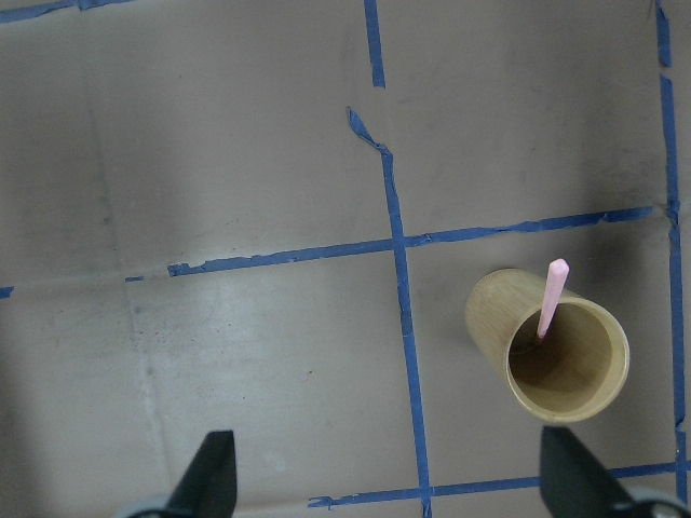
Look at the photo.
Current distance from fingertips to the cup at (565, 377)?
25.8 cm
